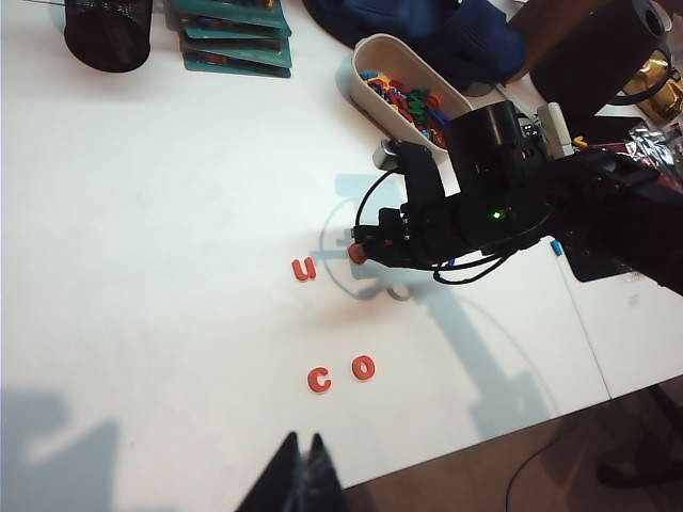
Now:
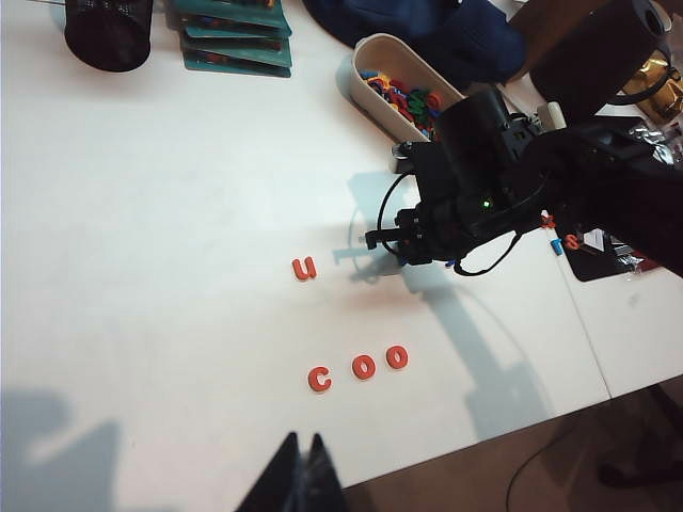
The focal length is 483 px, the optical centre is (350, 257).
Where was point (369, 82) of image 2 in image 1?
[369, 83]
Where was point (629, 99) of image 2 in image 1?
[629, 100]
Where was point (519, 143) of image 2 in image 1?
moved
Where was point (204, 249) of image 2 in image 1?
[203, 249]
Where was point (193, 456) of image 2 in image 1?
[193, 456]
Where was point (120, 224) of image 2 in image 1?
[119, 225]
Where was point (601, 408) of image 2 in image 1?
[601, 408]
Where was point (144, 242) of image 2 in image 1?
[144, 243]
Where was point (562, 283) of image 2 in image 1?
[562, 283]
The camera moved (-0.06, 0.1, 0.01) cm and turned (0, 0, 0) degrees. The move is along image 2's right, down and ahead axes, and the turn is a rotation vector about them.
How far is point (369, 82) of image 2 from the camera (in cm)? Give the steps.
In image 1: (369, 83)
Lens distortion: small
Corrected for the turn = (369, 83) rotated by (0, 0, 0) degrees = (369, 83)
Shift in y = 83 - 82 = 1 px, too small to triangulate
Depth by eye ≈ 65.2 cm
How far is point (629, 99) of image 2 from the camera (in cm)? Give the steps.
In image 1: (629, 100)
Lens distortion: small
Corrected for the turn = (629, 100) rotated by (0, 0, 0) degrees = (629, 100)
Shift in y = 100 - 99 = 1 px, too small to triangulate
Depth by eye ≈ 85.8 cm
